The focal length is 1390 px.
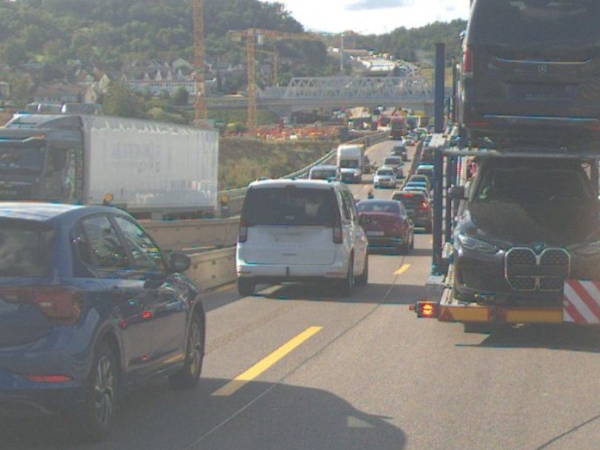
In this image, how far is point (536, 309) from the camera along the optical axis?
48.1ft

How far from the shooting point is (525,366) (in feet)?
41.9

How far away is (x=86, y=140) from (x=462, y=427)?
129 ft

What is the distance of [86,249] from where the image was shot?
8866mm

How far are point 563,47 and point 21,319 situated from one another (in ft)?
27.6

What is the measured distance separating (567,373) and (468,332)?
11.9ft

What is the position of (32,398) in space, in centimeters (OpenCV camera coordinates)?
(-148, 93, 813)

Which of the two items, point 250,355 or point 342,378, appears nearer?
point 342,378

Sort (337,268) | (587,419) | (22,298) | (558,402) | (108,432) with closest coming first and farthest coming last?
(22,298) → (108,432) → (587,419) → (558,402) → (337,268)

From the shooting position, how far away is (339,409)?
10068 mm

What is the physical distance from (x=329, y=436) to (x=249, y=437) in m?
0.50

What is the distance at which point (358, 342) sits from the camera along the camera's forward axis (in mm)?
14927

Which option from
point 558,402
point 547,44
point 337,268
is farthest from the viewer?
point 337,268

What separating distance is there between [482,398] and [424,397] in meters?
0.44

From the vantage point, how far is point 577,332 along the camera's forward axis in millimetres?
16039

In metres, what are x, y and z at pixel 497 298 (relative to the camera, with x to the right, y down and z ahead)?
(2.18, 0.78, 15.37)

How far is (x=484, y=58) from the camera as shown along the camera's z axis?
594 inches

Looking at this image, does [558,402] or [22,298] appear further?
[558,402]

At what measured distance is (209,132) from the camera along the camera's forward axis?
59.3 metres

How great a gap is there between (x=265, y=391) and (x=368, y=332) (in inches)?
204

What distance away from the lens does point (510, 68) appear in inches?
592

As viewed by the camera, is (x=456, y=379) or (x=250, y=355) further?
(x=250, y=355)

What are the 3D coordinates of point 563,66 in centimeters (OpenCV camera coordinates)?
(286, -165, 1495)
